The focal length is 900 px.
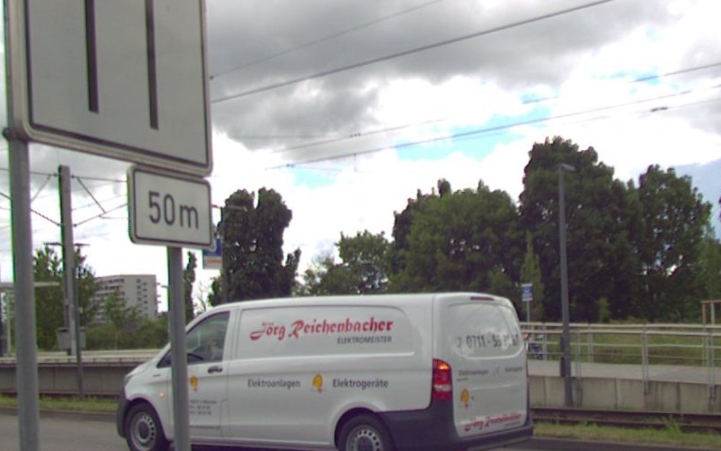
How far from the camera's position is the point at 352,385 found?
8.85 m

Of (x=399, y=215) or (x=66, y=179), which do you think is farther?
(x=399, y=215)

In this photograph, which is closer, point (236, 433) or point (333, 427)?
point (333, 427)

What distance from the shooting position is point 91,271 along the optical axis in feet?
174

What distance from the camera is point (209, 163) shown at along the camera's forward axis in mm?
4371

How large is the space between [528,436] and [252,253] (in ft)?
186

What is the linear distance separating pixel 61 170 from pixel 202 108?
28.7m

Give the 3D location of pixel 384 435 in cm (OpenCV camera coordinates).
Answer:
(23, 197, 859)

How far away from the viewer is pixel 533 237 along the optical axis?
43279 millimetres

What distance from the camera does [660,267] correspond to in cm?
4859

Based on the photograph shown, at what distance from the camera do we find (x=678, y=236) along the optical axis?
162ft

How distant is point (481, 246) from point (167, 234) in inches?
1593

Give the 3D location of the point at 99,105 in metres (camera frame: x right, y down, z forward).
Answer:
(-1.07, -0.47, 3.75)

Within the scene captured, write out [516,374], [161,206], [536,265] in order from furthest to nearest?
[536,265]
[516,374]
[161,206]

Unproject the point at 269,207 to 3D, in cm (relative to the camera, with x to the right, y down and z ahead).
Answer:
(-583, -105, 5771)

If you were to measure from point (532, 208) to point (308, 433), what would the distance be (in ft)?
120

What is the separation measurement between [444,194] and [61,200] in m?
25.2

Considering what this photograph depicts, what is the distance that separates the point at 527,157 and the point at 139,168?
43.7 meters

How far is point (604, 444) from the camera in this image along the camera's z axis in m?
9.91

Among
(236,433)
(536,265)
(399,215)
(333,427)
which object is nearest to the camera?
(333,427)

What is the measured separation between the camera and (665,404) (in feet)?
55.0

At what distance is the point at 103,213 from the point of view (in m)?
32.5

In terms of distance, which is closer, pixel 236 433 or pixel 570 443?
pixel 570 443
